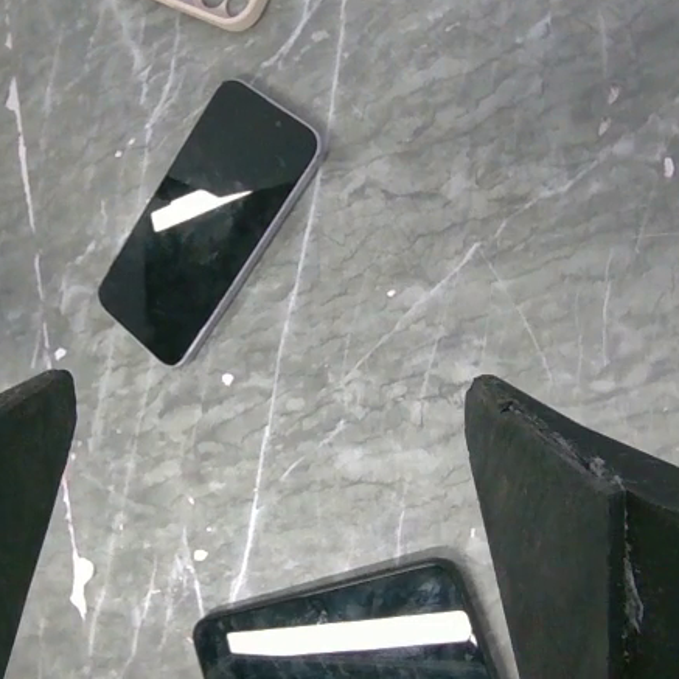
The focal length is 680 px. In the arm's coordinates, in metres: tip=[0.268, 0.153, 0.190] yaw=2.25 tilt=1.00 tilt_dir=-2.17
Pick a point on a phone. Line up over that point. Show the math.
Phone: at (243, 167)
Going straight down, the gripper lands at: (446, 364)
Gap right in the picture ≈ -0.099 m
Gap up in the picture ≈ 0.100 m
Picture right, in the arm's axes = (cos(yaw), sin(yaw)) = (cos(2.25), sin(2.25)) = (-0.628, 0.778)
Picture up, in the arm's axes = (-sin(yaw), cos(yaw)) = (-0.778, -0.628)
Move = gap right × picture right + gap up × picture up = -0.099 × (-0.628, 0.778) + 0.100 × (-0.778, -0.628) = (-0.016, -0.140) m
Target = tip + move = (0.268, 0.153) + (-0.016, -0.140) = (0.252, 0.013) m
Distance to move = √((-0.016)² + (-0.140)²) = 0.141 m
Lined up before moving (within 0.02 m)? 0.141 ≥ 0.02, so no
